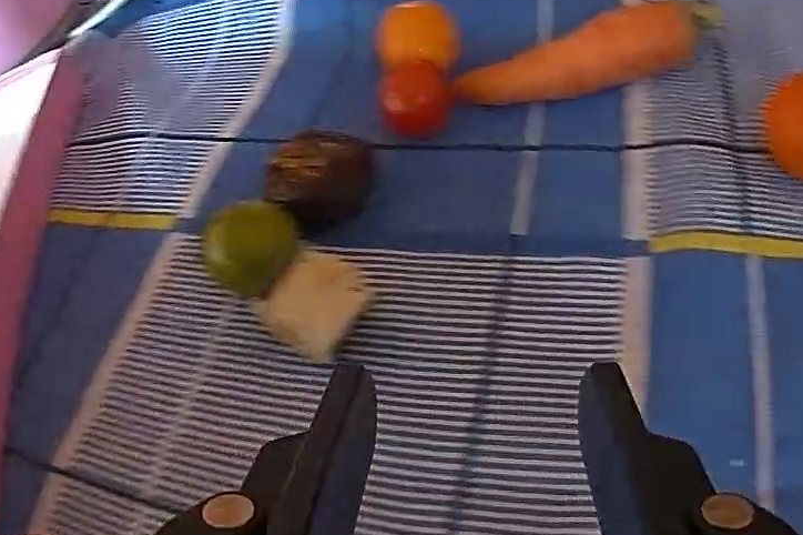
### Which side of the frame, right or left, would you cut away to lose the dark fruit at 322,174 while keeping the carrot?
left

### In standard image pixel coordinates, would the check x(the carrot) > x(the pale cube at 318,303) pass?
yes

